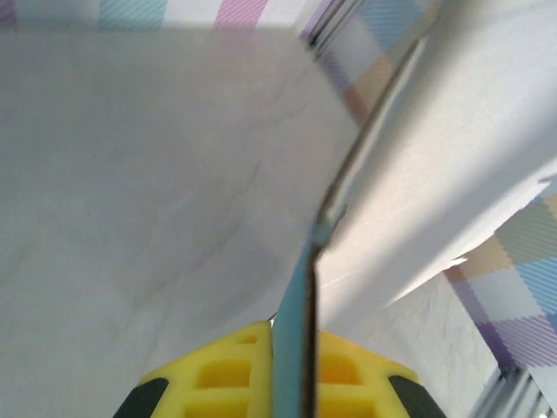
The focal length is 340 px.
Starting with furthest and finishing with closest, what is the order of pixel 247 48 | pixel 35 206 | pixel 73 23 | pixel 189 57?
pixel 247 48, pixel 189 57, pixel 73 23, pixel 35 206

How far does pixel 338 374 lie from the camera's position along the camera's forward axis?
72 mm

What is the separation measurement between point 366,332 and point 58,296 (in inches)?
14.39

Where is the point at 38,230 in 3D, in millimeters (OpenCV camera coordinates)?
(-223, 19, 321)

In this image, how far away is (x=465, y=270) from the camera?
2.070 feet

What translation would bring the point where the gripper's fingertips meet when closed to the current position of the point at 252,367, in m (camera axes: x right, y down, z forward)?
(-0.005, -0.003, -0.024)

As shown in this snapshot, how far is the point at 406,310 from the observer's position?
20.10 inches

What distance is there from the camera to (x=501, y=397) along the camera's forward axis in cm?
54.9

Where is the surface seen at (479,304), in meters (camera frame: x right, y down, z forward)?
(0.382, 0.175, 0.627)

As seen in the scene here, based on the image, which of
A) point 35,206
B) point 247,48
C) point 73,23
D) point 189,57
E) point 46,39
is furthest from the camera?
point 247,48

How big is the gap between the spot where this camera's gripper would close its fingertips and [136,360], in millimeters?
281

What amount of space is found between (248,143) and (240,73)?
128 mm

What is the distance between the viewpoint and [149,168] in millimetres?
399

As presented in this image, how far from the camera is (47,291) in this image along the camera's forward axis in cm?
30.5

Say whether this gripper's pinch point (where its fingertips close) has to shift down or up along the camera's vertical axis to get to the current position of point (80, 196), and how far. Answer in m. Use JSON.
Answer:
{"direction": "up", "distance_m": 0.049}

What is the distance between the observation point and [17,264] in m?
0.30

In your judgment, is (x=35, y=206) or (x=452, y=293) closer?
(x=35, y=206)

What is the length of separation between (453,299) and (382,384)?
0.60m

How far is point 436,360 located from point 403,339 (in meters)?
0.07

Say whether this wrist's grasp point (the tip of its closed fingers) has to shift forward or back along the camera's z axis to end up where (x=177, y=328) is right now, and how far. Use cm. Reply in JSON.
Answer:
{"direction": "forward", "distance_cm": 25.4}

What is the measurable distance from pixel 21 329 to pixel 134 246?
0.384 feet

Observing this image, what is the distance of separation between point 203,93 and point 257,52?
0.15m

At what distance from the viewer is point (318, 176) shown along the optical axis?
1.737 ft

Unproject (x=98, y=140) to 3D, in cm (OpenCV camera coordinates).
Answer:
(-19.7, -7.8, 38.2)

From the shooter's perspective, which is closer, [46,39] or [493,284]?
[46,39]

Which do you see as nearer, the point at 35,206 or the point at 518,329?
the point at 35,206

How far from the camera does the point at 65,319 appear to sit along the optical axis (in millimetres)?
304
